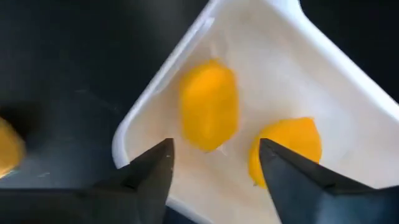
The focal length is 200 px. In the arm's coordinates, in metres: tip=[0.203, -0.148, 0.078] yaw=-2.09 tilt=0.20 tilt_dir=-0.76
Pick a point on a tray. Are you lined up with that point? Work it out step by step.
Tray: pixel (349, 81)
Where the gripper would land: (212, 132)
Gap right in the image ~ 0.137 m
Gap up in the image ~ 0.037 m
Image right, in the arm's axes = (cos(yaw), sin(yaw)) = (cos(-2.09), sin(-2.09)) = (-0.496, -0.868)
Image up, in the arm's axes = (-sin(yaw), cos(yaw)) = (0.868, -0.496)
Move = gap right * image right + gap up * image up = 0.137 * (-0.496, -0.868) + 0.037 * (0.868, -0.496) = (-0.036, -0.137) m
New position = tip + move = (0.203, -0.148) + (-0.036, -0.137) = (0.167, -0.285) m
Length of the move = sqrt((-0.036)**2 + (-0.137)**2) = 0.142 m
Lined up (within 0.02 m)? 0.142 >= 0.02, so no
